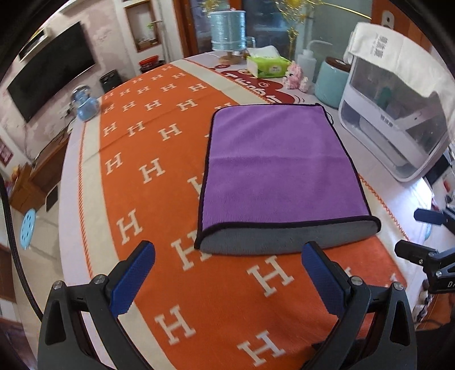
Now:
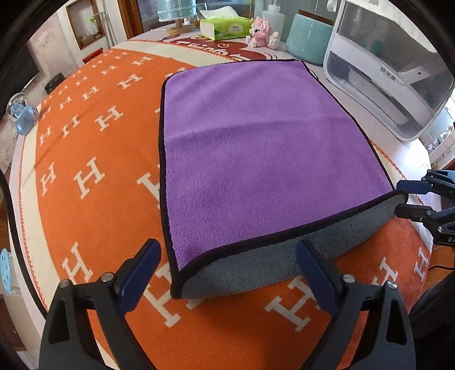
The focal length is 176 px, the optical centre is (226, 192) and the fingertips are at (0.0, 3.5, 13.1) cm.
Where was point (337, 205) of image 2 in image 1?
[311, 216]
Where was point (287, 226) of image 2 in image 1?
[271, 220]
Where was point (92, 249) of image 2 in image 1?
[146, 215]
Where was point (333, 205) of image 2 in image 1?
[308, 216]
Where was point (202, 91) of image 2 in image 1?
[239, 127]
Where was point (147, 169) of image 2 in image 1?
[195, 174]
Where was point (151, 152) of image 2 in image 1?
[199, 164]
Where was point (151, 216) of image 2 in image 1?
[192, 202]
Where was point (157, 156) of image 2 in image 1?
[203, 167]
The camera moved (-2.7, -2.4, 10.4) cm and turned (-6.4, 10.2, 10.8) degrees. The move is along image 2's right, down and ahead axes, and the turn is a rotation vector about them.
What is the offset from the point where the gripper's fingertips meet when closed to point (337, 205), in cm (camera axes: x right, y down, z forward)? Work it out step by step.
Same point in image 1: (311, 216)
Lens distortion: large, but it has little effect on this depth
Corrected for the turn = (311, 216) rotated by (6.4, -10.2, -10.8) degrees = (276, 183)
Parallax in x = 276 - 337 = -61 px
Pixels from centre = 276 - 226 = 50 px
Depth = (focal length * move right - pixels from centre * move ahead) / parallax = (176 * (-2.7) - 50 * 10.4) / (-61) = (-475.2 - 520) / (-61) = -995.2 / (-61) = 16.3 cm
Right of the camera ~ 12.0 cm
Down from the camera ~ 1.4 cm
From the fingertips = (right, down, depth) - fingertips = (12.0, 1.4, 16.3) - (0.0, 3.5, 13.1) = (12.0, -2.1, 3.2) cm
Between the fingers? no
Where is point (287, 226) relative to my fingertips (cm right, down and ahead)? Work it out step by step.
Same point in image 1: (271, 220)
Lens distortion: small
Corrected for the turn = (271, 220) rotated by (6.4, -10.2, -10.8) degrees = (241, 194)
Parallax in x = 241 - 287 = -46 px
Pixels from centre = 241 - 226 = 15 px
Depth = (focal length * move right - pixels from centre * move ahead) / parallax = (176 * (-2.7) - 15 * 10.4) / (-46) = (-475.2 - 156) / (-46) = -631.2 / (-46) = 13.7 cm
Right of the camera ~ 5.0 cm
Down from the camera ~ 2.7 cm
From the fingertips = (right, down, depth) - fingertips = (5.0, 2.7, 13.7) - (0.0, 3.5, 13.1) = (5.0, -0.8, 0.6) cm
Between the fingers? maybe
